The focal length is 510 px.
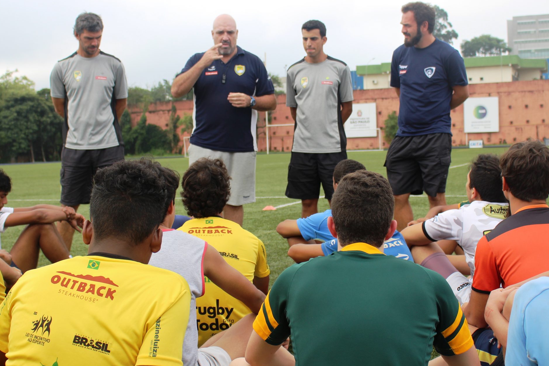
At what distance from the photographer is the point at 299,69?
240 inches

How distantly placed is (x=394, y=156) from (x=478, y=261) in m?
3.37

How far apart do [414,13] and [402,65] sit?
57 cm

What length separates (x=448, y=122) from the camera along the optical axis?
5732 mm

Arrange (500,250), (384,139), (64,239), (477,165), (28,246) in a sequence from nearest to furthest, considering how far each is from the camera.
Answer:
(500,250)
(477,165)
(28,246)
(64,239)
(384,139)

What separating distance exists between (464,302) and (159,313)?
7.44 ft

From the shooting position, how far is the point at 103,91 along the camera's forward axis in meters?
5.69

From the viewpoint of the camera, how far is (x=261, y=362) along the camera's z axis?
1939mm

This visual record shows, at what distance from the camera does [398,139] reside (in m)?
5.74

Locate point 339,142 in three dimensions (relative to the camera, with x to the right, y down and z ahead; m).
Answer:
(0.75, -0.46, 5.93)

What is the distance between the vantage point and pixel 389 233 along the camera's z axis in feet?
5.81

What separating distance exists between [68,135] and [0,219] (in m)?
1.87

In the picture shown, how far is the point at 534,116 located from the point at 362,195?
6101 centimetres

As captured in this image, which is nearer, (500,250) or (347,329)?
(347,329)

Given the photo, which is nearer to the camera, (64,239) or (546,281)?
(546,281)

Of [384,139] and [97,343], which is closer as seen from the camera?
[97,343]

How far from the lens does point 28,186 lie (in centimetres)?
1719

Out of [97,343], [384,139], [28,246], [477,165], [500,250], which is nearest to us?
[97,343]

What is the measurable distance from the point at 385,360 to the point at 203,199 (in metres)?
1.85

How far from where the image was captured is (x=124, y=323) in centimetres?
142

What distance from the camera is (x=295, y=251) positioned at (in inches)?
140

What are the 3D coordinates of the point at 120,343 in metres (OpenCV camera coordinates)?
(-0.42, 0.44, 1.41)

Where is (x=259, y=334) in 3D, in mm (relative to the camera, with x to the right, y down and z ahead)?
(-51, 532, 1796)
